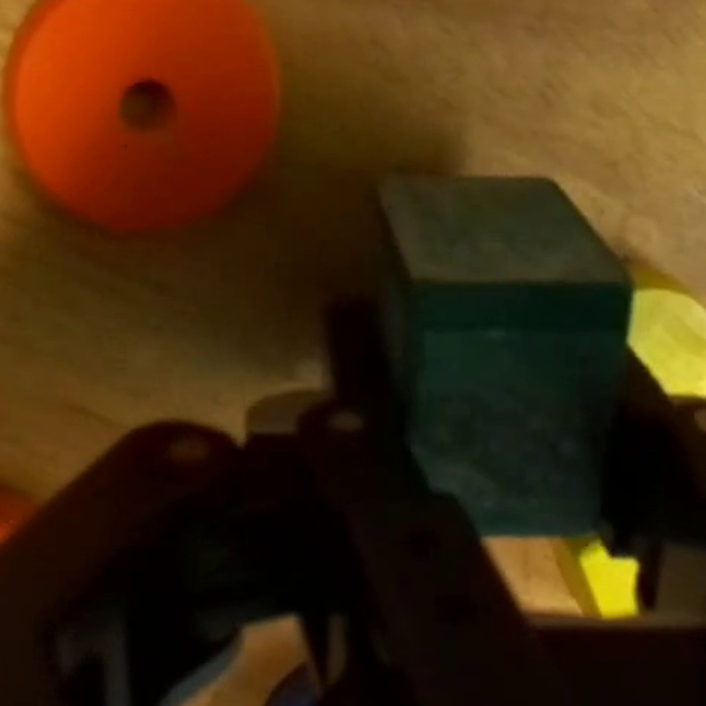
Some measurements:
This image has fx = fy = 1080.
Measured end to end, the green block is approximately 50 millimetres.
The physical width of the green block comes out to 29 millimetres.
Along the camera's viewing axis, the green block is 132 millimetres out.
